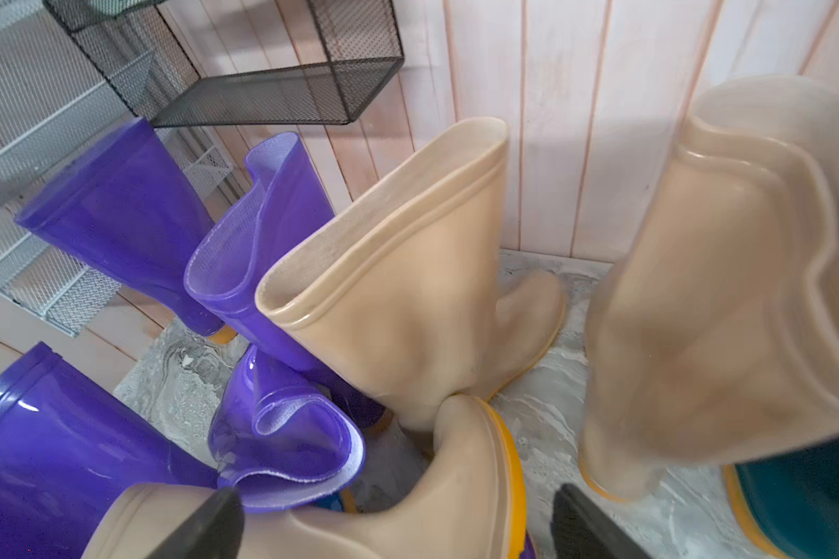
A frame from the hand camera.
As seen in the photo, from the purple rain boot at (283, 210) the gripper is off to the right.
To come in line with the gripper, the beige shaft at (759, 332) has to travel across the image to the left.
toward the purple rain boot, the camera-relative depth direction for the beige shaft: farther
